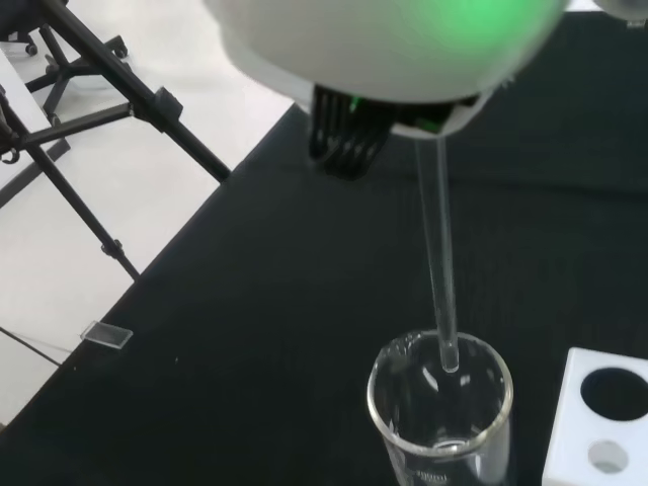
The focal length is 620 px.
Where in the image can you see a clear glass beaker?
[440,410]

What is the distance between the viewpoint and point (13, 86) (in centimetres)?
216.5

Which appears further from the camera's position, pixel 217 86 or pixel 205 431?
pixel 217 86

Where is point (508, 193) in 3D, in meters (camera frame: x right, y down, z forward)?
(0.154, -0.043, 0.527)

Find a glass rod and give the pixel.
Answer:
(437,263)

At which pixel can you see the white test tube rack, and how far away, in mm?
(597,426), 270 mm

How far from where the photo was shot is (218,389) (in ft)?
1.46

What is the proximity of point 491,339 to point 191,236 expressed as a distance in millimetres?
299

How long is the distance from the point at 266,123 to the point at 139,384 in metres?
1.72

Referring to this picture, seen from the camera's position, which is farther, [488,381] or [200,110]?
[200,110]

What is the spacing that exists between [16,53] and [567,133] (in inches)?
127.27

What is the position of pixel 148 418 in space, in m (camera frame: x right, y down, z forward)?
(-0.126, 0.124, 0.439)

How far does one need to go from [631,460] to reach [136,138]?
87.56 inches

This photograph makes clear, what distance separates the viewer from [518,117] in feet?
1.99

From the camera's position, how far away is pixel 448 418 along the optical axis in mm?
333

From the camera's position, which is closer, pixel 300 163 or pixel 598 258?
pixel 598 258

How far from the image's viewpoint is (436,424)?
0.34 m

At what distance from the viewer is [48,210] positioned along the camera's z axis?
2087 mm

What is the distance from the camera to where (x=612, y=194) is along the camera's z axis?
49.7 cm

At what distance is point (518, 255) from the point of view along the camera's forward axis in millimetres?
472
